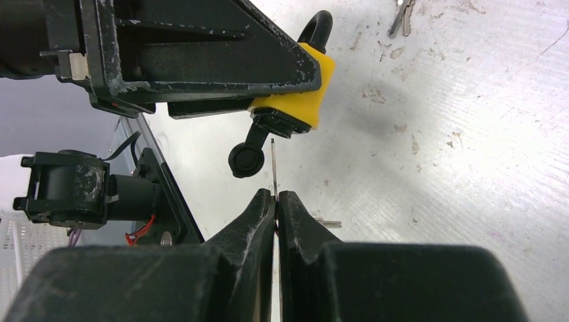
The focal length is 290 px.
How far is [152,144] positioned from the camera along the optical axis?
19.13 inches

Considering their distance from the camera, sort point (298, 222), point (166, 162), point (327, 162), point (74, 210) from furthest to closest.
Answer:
point (166, 162) > point (74, 210) > point (327, 162) > point (298, 222)

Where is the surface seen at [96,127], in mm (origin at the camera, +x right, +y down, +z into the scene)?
(-395, -71, 615)

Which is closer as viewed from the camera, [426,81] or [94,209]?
[426,81]

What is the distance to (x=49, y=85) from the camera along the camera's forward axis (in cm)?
52.7

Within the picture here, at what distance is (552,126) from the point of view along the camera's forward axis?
0.140 metres

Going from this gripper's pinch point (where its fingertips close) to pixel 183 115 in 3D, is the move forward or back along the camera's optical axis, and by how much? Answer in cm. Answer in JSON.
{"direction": "forward", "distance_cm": 2.1}

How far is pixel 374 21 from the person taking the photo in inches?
8.74

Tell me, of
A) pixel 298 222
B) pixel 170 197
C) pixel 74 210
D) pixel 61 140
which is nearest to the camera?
pixel 298 222

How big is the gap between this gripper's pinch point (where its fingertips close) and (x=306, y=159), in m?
0.102

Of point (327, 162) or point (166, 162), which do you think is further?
point (166, 162)

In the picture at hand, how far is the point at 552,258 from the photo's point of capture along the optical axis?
0.133m

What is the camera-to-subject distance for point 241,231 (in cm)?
9.0

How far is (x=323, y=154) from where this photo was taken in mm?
236

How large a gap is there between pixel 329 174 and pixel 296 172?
0.035 metres

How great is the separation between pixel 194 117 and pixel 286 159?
0.351 feet

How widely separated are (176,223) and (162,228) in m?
0.037

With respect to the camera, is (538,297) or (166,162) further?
(166,162)

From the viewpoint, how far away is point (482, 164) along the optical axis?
158mm

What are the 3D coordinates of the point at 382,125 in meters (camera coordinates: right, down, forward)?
(0.070, -0.024, 0.203)

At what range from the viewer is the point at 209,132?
1.205ft

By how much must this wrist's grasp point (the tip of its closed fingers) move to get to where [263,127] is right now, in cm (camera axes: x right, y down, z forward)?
(-0.7, -3.5, 0.1)

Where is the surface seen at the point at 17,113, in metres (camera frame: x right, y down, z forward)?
(-0.485, -0.086, 0.525)

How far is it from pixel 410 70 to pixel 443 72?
22 mm

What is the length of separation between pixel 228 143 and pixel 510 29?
0.857 ft

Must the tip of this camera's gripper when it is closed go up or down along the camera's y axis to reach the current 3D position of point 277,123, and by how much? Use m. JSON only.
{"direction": "up", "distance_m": 0.036}

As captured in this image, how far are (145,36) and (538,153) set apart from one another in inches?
7.30
